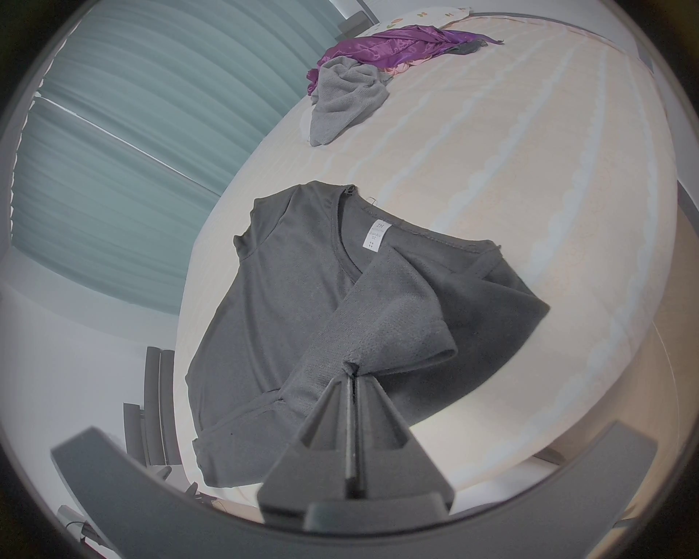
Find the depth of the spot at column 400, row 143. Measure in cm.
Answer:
approx. 20.3 centimeters
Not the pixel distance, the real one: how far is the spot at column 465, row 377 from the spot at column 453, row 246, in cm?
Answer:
approx. 9.1 centimeters
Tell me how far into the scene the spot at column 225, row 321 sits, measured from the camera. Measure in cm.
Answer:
approx. 32.3 centimeters
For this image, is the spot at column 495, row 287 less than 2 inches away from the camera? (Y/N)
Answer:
N
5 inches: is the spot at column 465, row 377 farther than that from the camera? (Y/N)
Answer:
N
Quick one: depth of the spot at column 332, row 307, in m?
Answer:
approx. 0.177 meters
